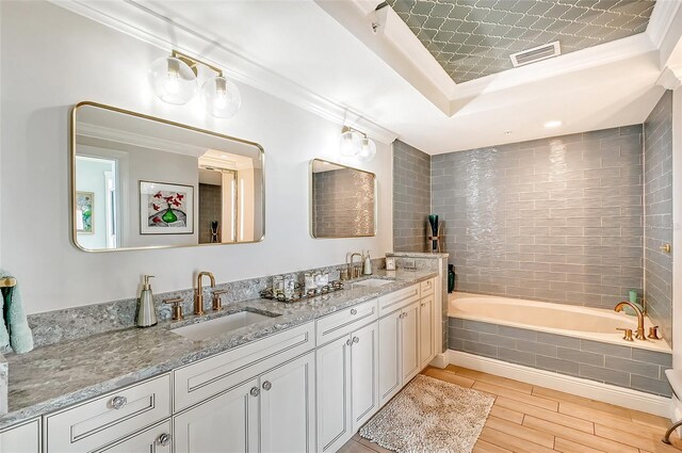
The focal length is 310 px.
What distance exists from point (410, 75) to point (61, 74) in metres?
1.93

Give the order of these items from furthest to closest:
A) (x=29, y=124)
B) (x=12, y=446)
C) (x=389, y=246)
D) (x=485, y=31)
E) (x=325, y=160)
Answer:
(x=389, y=246) → (x=325, y=160) → (x=485, y=31) → (x=29, y=124) → (x=12, y=446)

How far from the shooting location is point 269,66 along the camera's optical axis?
1914mm

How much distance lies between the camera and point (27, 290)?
119 cm

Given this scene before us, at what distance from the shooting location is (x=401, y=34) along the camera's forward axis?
1.98 m

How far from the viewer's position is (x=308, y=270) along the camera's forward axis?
7.99ft

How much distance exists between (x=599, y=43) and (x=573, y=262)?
7.34 ft

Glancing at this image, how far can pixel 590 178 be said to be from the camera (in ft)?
10.9

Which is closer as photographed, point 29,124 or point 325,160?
point 29,124

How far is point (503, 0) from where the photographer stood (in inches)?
68.3

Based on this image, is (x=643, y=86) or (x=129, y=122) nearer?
(x=129, y=122)

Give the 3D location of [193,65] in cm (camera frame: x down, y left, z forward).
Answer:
(-84, 77, 162)

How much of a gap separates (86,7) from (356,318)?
2067 mm

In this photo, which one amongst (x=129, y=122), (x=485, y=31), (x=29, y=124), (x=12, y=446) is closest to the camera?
(x=12, y=446)

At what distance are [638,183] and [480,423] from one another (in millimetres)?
2811

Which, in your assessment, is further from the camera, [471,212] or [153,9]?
[471,212]

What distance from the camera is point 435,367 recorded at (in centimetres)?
318

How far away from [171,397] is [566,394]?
3.13m

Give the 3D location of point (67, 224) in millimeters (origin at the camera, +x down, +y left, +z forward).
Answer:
(-9, 1136, 1289)

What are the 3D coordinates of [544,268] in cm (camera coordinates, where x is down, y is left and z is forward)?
(48, -234, 357)

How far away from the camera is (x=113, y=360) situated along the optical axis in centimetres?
108

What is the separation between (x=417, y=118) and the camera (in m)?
2.83

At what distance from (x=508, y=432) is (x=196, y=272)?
2.34m
